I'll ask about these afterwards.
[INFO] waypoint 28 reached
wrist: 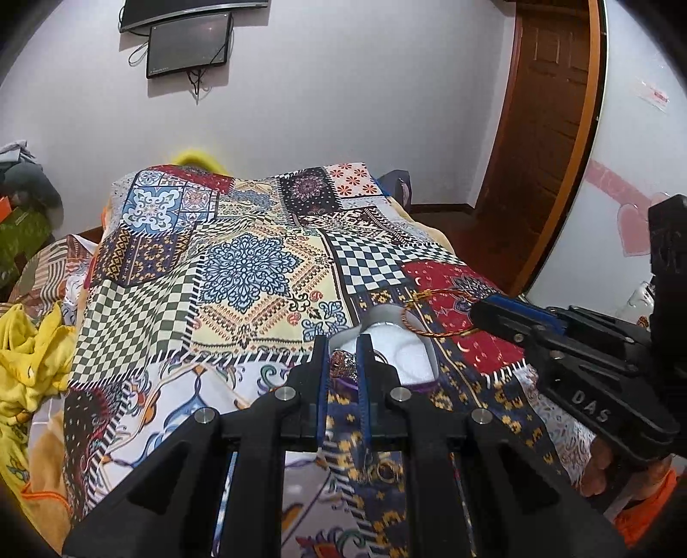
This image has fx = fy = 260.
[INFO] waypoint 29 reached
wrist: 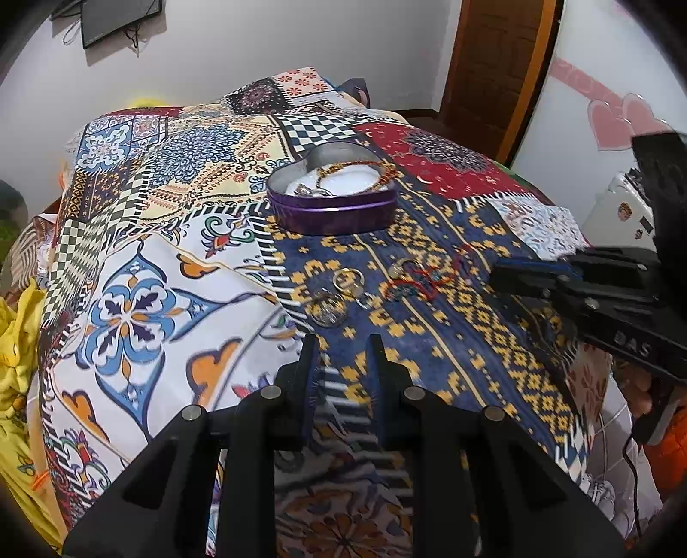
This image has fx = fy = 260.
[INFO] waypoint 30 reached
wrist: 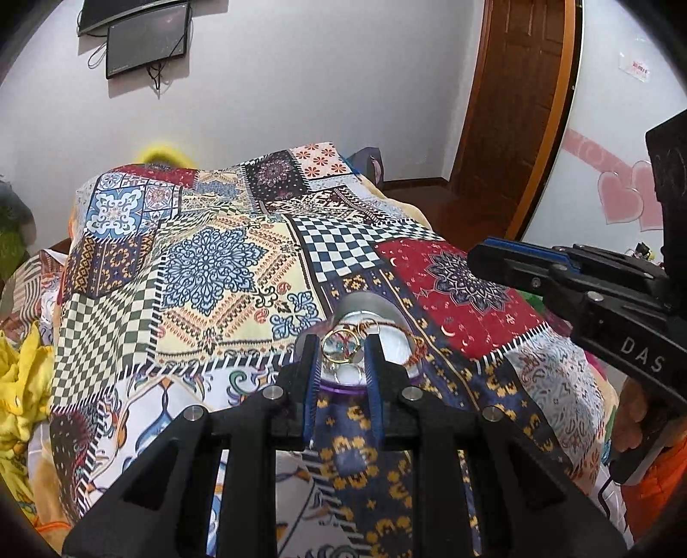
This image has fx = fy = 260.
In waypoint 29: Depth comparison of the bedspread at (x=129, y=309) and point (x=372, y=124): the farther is point (x=372, y=124).
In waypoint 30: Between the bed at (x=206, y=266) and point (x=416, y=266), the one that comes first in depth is the bed at (x=206, y=266).
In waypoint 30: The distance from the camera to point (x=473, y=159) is 1707mm.
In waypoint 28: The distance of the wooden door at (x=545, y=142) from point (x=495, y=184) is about 583mm.
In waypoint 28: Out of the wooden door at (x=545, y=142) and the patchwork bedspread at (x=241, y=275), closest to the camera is the patchwork bedspread.
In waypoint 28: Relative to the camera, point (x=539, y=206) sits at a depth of 1391mm.
